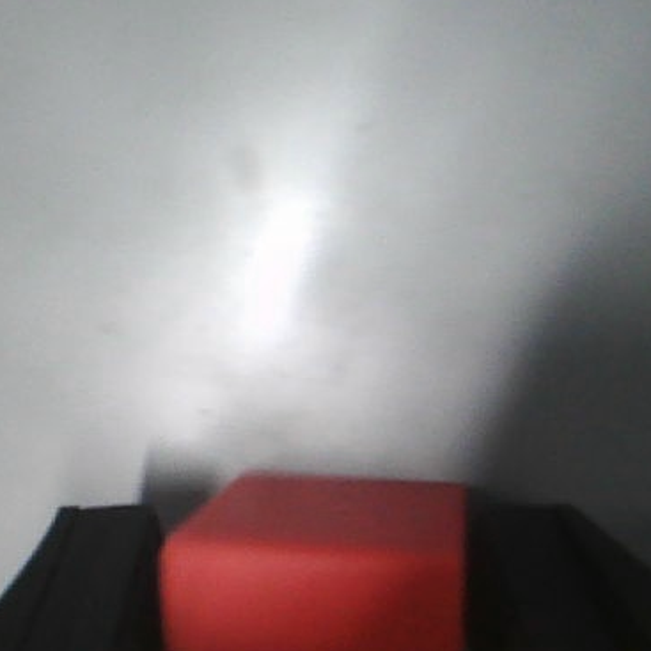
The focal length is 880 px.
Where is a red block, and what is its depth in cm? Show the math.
Position in the image: (311, 593)
Edges: (165, 632), (462, 632)
Apparent size = 462 − 165 = 297 px
Actual size ≈ 3.3 cm
Depth = focal length × actual size ÷ apparent size = 880 × 3.3 ÷ 297 = 9.8 cm
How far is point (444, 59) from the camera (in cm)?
13.2
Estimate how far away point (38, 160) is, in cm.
14.7
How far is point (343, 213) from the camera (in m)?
0.14
